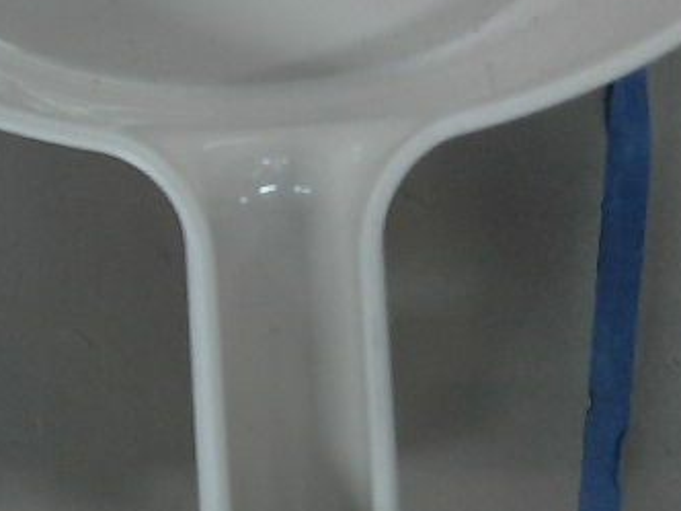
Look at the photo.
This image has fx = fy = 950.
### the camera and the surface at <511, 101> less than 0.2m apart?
Yes

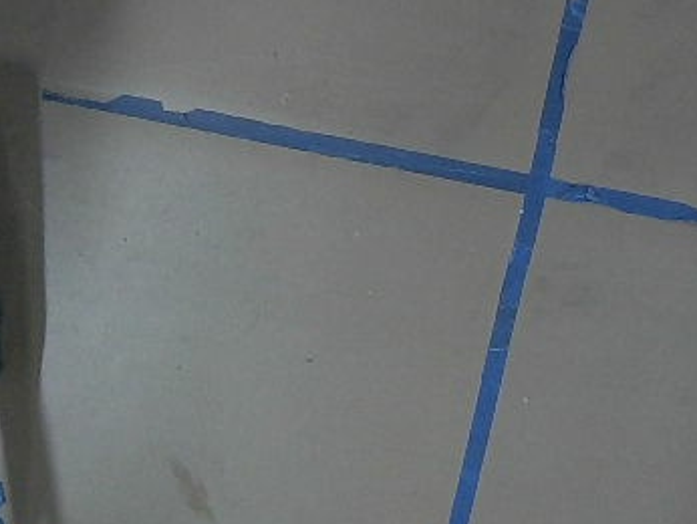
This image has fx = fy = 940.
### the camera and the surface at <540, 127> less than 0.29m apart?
No

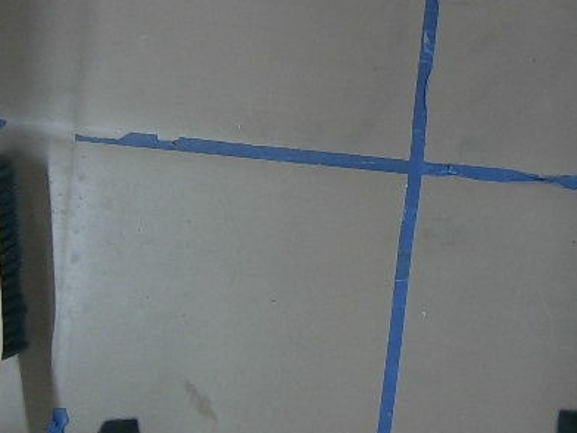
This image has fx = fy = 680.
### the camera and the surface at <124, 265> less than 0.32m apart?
No

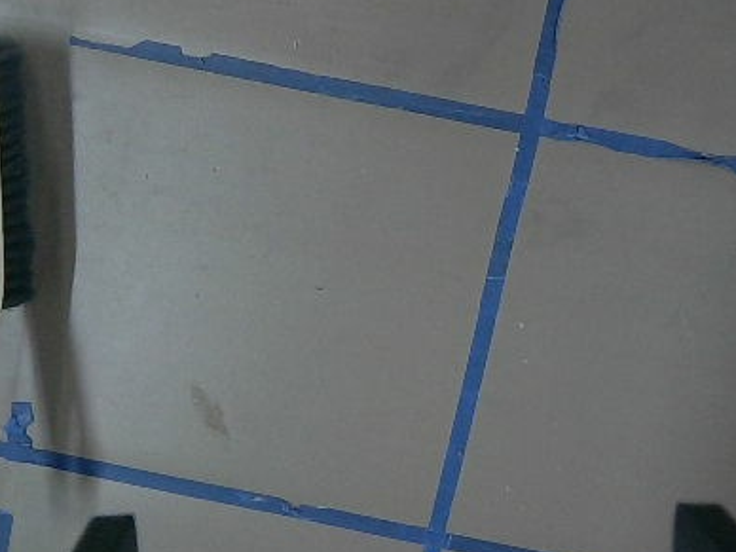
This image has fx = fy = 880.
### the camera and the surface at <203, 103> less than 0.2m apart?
No

